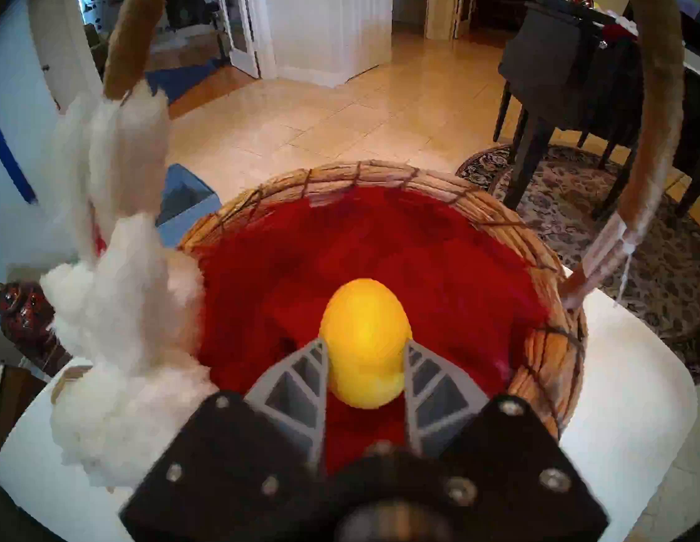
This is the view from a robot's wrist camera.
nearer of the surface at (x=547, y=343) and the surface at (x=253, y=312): the surface at (x=547, y=343)
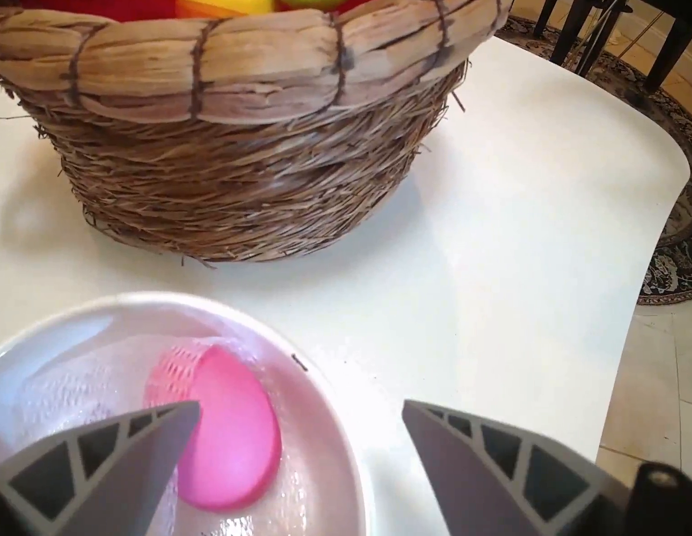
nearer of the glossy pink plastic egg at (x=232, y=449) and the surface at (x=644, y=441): the glossy pink plastic egg at (x=232, y=449)
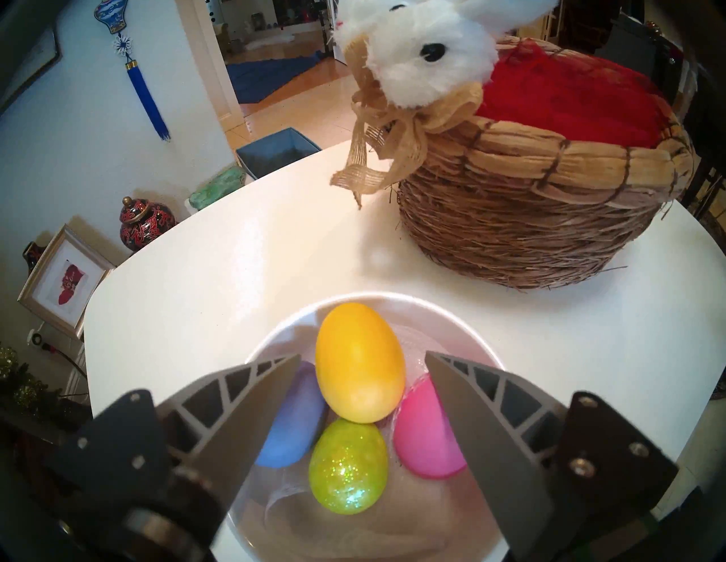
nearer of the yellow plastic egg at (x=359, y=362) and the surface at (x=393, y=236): the yellow plastic egg at (x=359, y=362)
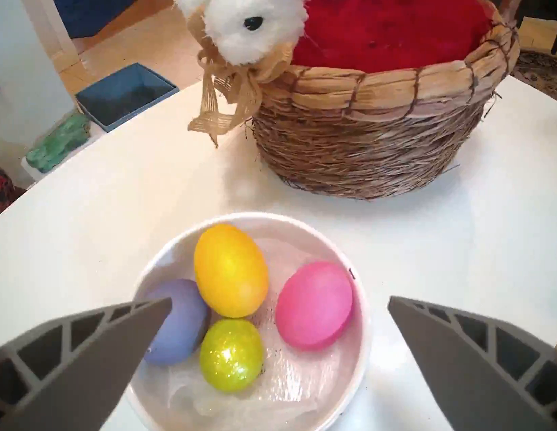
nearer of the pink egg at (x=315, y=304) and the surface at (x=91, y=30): the pink egg at (x=315, y=304)
